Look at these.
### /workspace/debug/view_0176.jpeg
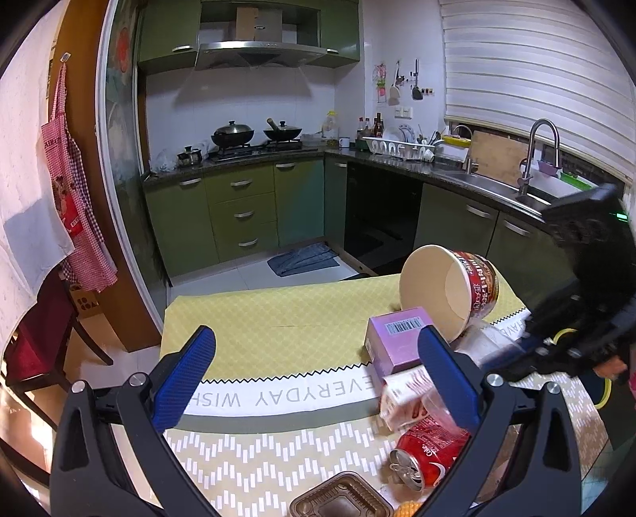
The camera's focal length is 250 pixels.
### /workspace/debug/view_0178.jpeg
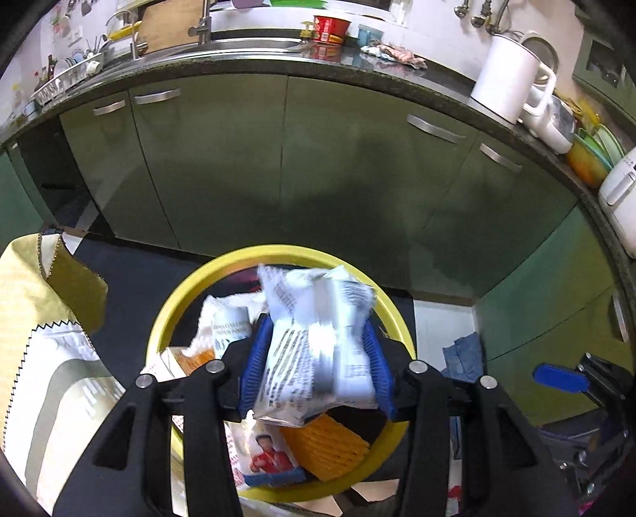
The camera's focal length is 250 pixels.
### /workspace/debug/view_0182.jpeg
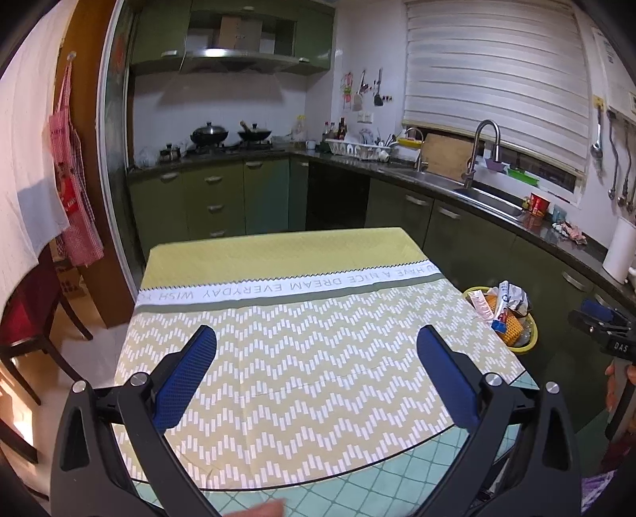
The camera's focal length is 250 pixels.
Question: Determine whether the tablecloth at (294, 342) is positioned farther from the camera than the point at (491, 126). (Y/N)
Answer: N.

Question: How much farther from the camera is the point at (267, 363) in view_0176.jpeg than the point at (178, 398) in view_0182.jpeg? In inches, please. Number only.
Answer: 8.5

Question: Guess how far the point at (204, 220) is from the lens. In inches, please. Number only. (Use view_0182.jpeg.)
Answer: 66.5

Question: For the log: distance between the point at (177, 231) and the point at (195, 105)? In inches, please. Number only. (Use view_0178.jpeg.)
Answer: 20.0

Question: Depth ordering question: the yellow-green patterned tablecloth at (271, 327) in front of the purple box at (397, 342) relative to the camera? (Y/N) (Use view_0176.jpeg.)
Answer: N.

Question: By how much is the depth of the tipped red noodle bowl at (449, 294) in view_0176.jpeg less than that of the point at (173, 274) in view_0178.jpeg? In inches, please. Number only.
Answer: 21.2

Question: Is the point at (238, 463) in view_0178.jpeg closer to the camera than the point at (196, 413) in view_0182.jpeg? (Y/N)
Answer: Y.

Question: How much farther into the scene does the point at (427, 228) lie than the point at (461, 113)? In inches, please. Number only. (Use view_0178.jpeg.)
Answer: 11.3

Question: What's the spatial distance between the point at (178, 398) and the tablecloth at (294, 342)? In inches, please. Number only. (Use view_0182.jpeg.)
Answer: 10.4

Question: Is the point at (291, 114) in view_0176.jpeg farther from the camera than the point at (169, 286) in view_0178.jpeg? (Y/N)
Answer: Y.

